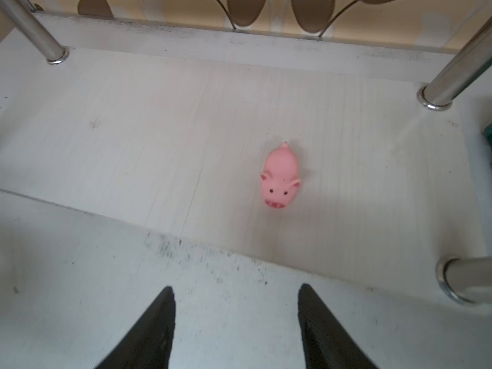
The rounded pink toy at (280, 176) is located 9.7 cm from the end effector's fingertips.
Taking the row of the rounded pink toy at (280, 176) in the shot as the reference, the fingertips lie below it.
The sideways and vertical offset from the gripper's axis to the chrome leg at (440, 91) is 19.2 cm right and 7.2 cm up.
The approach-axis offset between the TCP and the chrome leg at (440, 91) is 14.6 cm.
